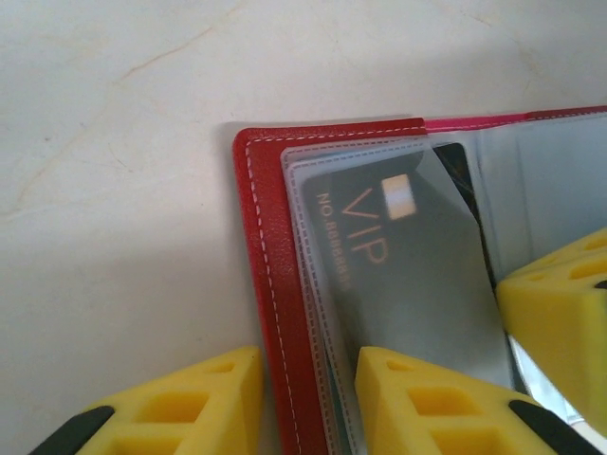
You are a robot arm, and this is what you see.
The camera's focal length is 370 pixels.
<question>Please tell me whether point <406, 33> or point <158, 416> is farther from the camera.</question>
<answer>Point <406, 33></answer>
<question>How do point <450, 300> and point <42, 352> compare, which is closer to the camera?</question>
<answer>Point <42, 352></answer>
<question>Camera-to-point <313, 203> range? No need to be exact.</question>
<answer>10 centimeters</answer>
